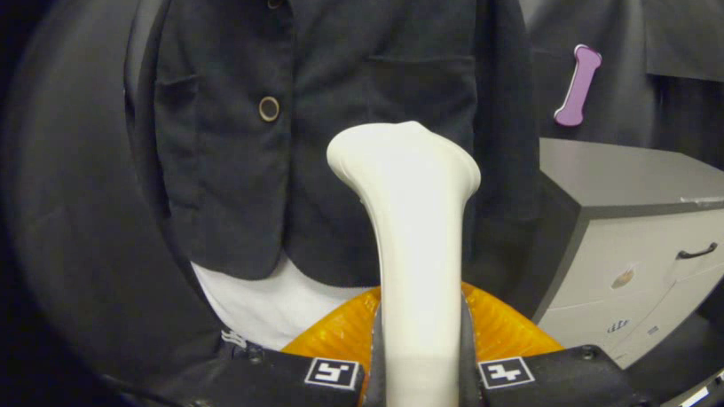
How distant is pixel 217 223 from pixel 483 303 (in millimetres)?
266

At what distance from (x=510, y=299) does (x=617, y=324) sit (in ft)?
0.742

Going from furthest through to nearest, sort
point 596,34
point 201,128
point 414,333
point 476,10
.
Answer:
1. point 596,34
2. point 201,128
3. point 476,10
4. point 414,333

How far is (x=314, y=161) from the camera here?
253mm

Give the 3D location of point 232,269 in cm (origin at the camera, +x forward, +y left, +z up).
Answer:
(28.5, 14.7, -8.5)

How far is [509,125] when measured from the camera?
0.816 feet

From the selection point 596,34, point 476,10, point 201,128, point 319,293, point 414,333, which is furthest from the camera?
point 596,34

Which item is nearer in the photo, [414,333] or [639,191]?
[414,333]

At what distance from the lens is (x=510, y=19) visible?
0.202 meters

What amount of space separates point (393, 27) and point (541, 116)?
0.671m

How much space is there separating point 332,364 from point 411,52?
0.249 meters

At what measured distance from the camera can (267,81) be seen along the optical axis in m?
0.226

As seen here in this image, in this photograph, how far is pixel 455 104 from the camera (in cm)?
22.3

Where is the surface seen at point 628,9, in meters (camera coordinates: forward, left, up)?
(0.383, -0.843, 0.740)

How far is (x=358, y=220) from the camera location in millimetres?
265

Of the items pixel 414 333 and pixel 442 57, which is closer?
pixel 414 333

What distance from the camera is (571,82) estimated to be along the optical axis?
59.0 centimetres

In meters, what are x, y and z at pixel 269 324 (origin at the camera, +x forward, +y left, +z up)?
(0.326, 0.129, -0.181)

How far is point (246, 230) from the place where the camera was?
0.880 feet

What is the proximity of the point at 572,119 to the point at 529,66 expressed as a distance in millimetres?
648

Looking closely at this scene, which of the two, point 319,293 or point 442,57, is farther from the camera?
point 319,293

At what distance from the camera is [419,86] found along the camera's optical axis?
8.64 inches

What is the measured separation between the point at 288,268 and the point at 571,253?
0.953 ft
